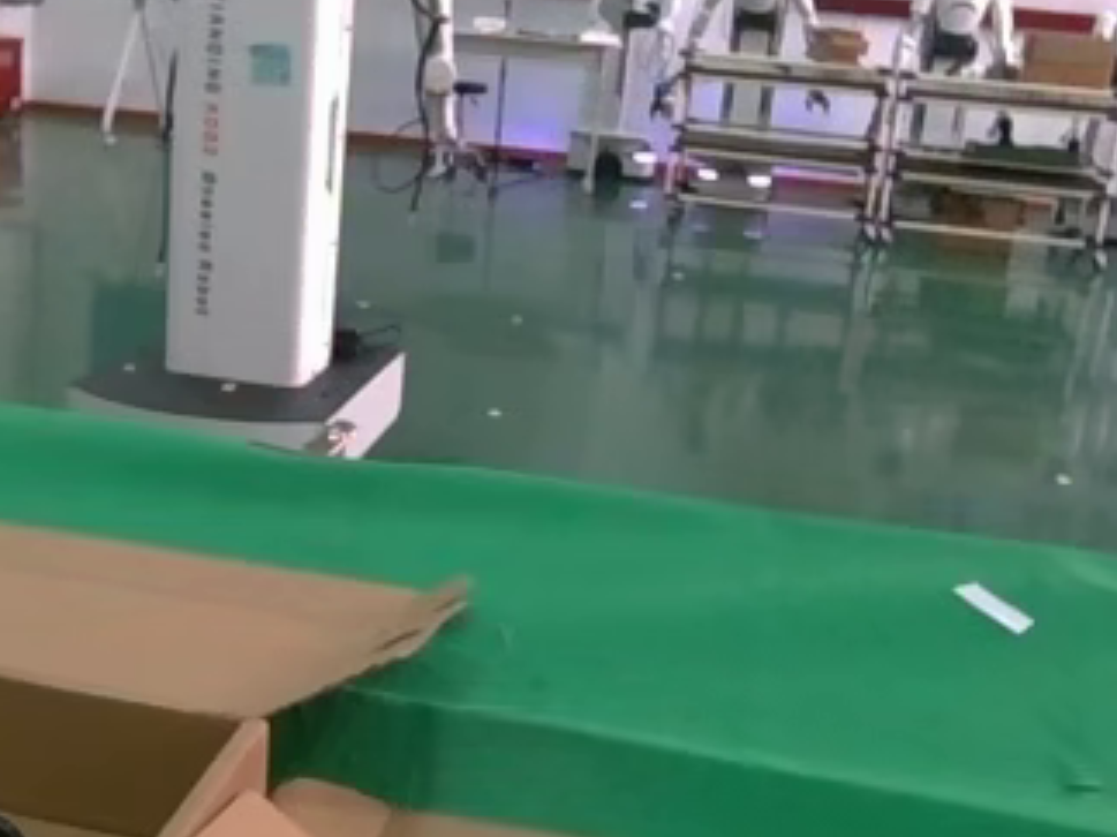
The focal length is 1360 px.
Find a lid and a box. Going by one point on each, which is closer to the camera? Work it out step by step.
Lid: at (108, 617), depth: about 56.6 cm
Box: at (1063, 60), depth: about 561.8 cm
Depths: 56.6 < 561.8
Closer: lid
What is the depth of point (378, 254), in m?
4.843
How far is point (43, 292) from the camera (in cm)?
415.2
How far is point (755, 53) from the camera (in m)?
5.814
